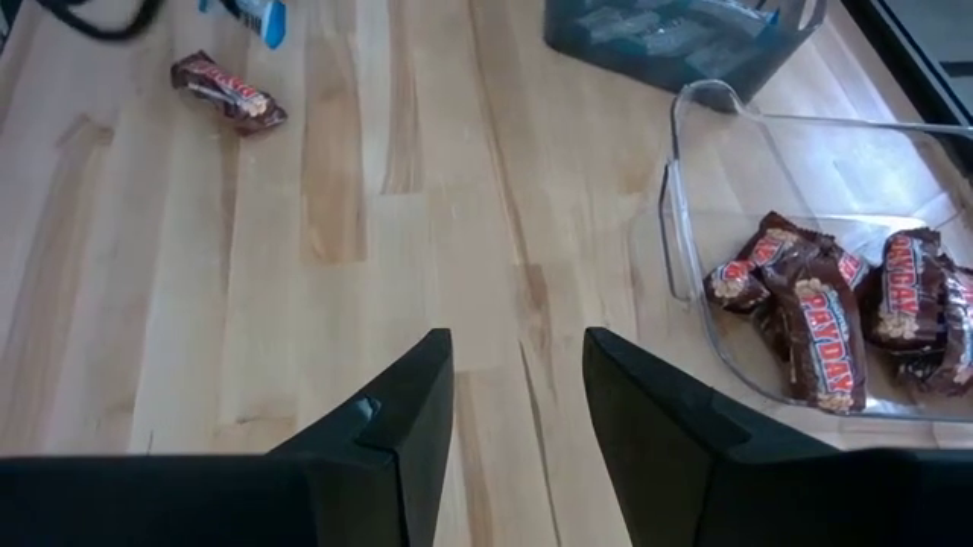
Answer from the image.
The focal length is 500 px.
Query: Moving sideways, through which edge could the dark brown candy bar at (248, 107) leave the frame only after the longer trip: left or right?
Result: right
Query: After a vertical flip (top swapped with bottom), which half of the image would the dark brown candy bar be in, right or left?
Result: left
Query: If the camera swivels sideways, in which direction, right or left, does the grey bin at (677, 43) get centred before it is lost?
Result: right
